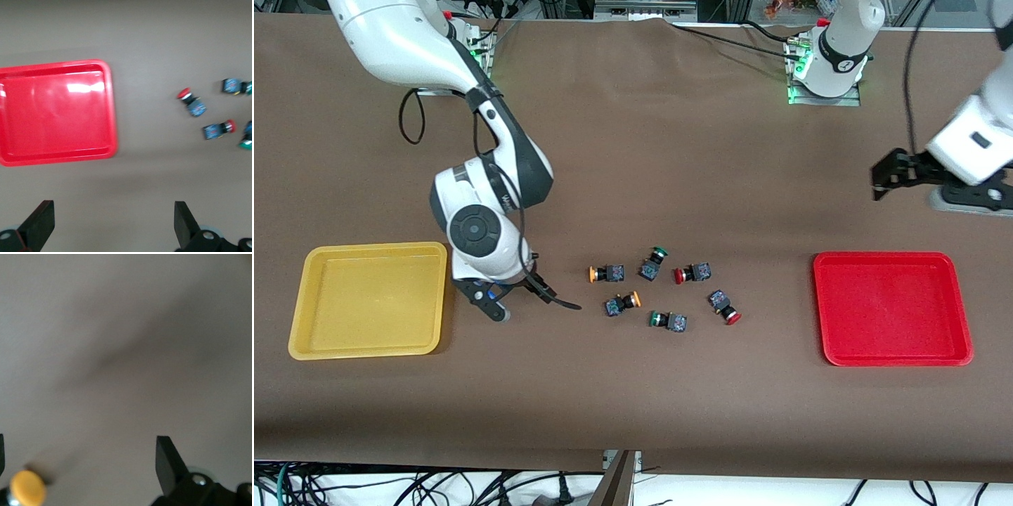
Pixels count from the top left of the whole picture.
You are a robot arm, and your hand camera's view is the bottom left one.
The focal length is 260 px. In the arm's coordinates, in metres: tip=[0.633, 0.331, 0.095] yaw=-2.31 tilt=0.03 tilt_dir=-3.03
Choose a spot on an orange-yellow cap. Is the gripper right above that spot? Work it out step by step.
Orange-yellow cap: at (28, 487)
Going straight down, the gripper lands at: (85, 391)
Offset right in the image ≈ -0.058 m
Offset up in the image ≈ -0.092 m
Image right, in the arm's axes = (cos(yaw), sin(yaw)) = (cos(-2.31), sin(-2.31)) = (-0.674, -0.739)
Image up, in the arm's axes = (-sin(yaw), cos(yaw)) = (0.739, -0.674)
Move = offset right × image right + offset up × image up = -0.058 × (-0.674, -0.739) + (-0.092) × (0.739, -0.674) = (-0.029, 0.105) m
Target = tip + move = (0.633, 0.331) + (-0.029, 0.105) = (0.604, 0.436) m
Length of the move = √((-0.029)² + 0.105²) = 0.109 m
Lined up (within 0.02 m)? 0.109 ≥ 0.02, so no
